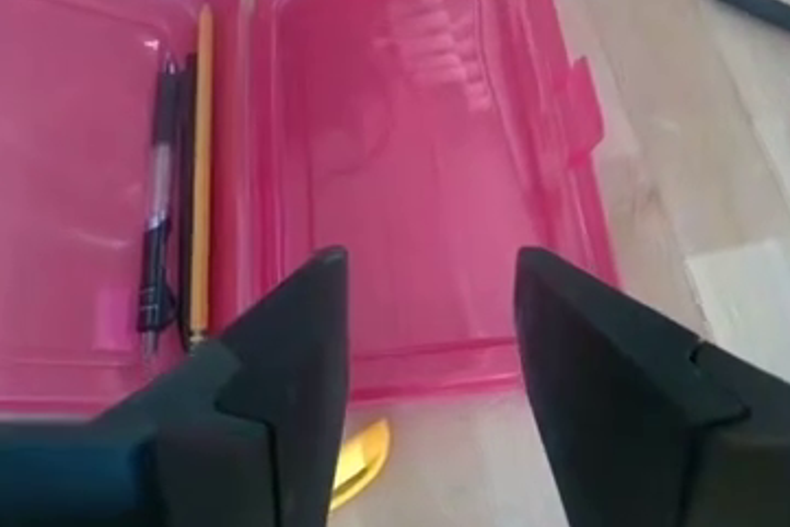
<question>Suppose the image is cut in two down the middle and only the right piece is saved. Is the yellow pencil at (x=202, y=171) in the saved piece?</question>
<answer>no</answer>
<question>Suppose the picture is rotated 360 degrees. Which side of the gripper would the dark pen at (x=165, y=195) then be on, right or left?</question>
<answer>left</answer>
<question>After a left-right mirror of this image, would the dark pen at (x=165, y=195) sit in the left or right half?</question>
<answer>right</answer>
